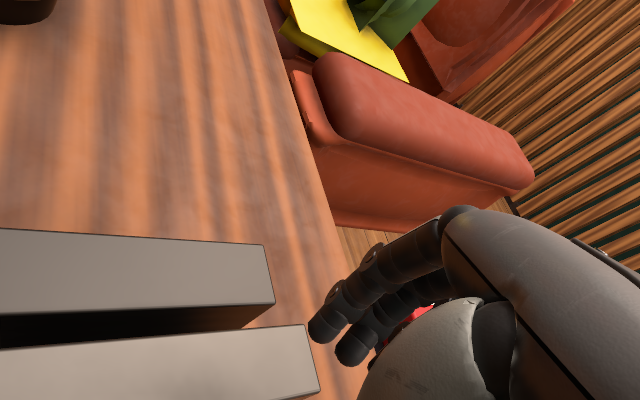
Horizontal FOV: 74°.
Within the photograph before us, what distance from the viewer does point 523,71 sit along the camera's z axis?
324.9 cm

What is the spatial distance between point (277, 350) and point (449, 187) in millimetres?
880

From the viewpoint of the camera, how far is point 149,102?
0.398m

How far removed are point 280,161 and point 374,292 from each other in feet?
1.108

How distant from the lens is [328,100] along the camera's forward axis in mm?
699

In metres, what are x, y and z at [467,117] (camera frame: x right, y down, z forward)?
(0.342, -0.191, 0.978)

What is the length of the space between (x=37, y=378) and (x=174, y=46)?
401 mm

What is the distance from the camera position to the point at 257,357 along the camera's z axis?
196 millimetres

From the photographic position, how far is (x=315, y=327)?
0.156 metres

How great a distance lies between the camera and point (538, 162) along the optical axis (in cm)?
303.1

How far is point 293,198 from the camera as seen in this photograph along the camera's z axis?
0.450m

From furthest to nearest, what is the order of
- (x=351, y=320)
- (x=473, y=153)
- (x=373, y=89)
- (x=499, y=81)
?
(x=499, y=81) → (x=473, y=153) → (x=373, y=89) → (x=351, y=320)

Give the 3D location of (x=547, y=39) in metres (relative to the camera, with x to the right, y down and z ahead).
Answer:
(1.666, -1.175, 3.091)

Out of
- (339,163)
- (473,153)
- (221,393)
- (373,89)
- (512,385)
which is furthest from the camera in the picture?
(473,153)

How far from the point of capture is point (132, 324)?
21.2 cm

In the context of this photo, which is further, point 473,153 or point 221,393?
point 473,153

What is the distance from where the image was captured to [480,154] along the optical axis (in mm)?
911

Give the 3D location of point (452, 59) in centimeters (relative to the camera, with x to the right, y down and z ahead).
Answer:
(53.8, -57.1, 171.4)

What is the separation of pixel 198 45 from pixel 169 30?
3.4 centimetres

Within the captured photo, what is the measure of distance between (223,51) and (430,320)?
504 mm

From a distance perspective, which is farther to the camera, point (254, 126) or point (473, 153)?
point (473, 153)

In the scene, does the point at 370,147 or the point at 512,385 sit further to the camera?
the point at 370,147

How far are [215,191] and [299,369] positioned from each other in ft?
0.727
